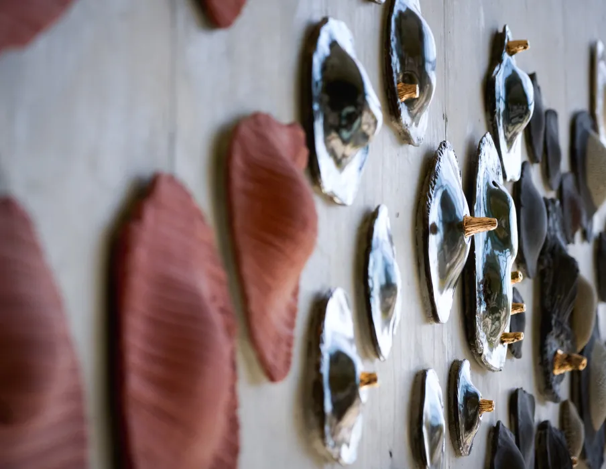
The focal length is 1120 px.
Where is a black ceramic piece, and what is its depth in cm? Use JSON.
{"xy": [556, 299], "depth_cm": 176.2}
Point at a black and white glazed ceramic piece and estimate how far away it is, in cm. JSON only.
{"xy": [491, 262], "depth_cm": 150.2}
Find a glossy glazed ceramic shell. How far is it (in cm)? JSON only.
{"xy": [340, 112], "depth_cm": 110.5}
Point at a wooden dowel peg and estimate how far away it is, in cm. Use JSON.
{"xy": [478, 225], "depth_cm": 137.7}
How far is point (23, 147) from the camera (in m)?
0.838
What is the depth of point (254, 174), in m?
0.996
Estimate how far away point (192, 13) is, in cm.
96.3
